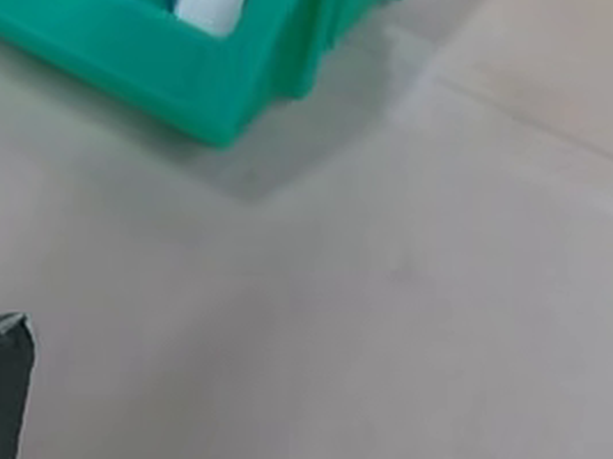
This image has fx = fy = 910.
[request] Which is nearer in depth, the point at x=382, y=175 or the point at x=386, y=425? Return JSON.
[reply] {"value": "point at x=386, y=425"}
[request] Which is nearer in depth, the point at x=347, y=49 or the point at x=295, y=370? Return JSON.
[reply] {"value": "point at x=295, y=370"}
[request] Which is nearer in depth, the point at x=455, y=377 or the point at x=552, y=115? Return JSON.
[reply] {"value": "point at x=455, y=377"}
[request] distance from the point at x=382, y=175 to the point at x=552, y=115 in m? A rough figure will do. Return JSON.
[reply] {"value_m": 0.09}
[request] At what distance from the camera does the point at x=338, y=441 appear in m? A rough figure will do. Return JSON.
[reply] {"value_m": 0.21}
